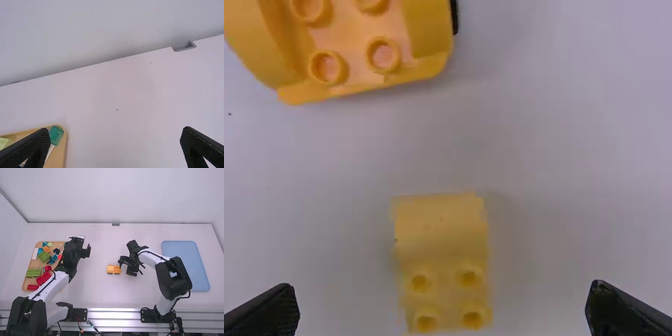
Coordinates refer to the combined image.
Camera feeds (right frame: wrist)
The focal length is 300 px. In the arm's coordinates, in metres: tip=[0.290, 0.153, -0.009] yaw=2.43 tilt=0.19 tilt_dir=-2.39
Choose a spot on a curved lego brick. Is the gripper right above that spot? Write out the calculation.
Curved lego brick: at (442, 220)
Going straight down, the gripper lands at: (440, 283)
Gap right in the picture ~ 0.001 m
Gap up in the picture ~ 0.022 m
Picture right, in the arm's axes = (cos(yaw), sin(yaw)) = (cos(2.43), sin(2.43)) = (-0.757, 0.653)
Picture up, in the arm's axes = (-sin(yaw), cos(yaw)) = (-0.653, -0.757)
Move = gap right * picture right + gap up * picture up = 0.001 * (-0.757, 0.653) + 0.022 * (-0.653, -0.757) = (-0.015, -0.016) m
Target = tip + move = (0.290, 0.153) + (-0.015, -0.016) = (0.275, 0.137) m
Length of the move = sqrt((-0.015)**2 + (-0.016)**2) = 0.022 m
Lined up (within 0.02 m)? 0.022 >= 0.02, so no
